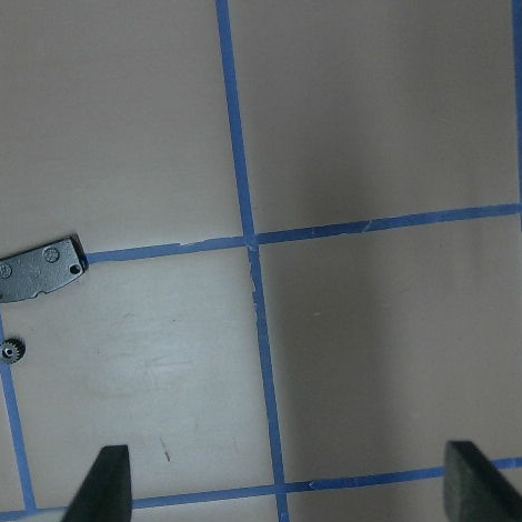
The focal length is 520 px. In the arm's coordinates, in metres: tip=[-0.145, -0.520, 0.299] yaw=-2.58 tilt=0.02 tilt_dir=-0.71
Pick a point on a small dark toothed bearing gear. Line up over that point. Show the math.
Small dark toothed bearing gear: pixel (12, 349)
Going straight down, the gripper lands at: (262, 299)
Offset right in the image ≈ -0.228 m
Offset up in the image ≈ -0.039 m
Image right, in the arm's axes = (cos(yaw), sin(yaw)) = (cos(-2.58), sin(-2.58)) = (-0.846, -0.533)
Image up, in the arm's axes = (-sin(yaw), cos(yaw)) = (0.533, -0.846)
Move = offset right × image right + offset up × image up = -0.228 × (-0.846, -0.533) + (-0.039) × (0.533, -0.846) = (0.172, 0.155) m
New position = tip + move = (-0.145, -0.520) + (0.172, 0.155) = (0.027, -0.365) m
Length of the move = √(0.172² + 0.155²) = 0.232 m
Already lined up (within 0.02 m)? 0.232 ≥ 0.02, so no
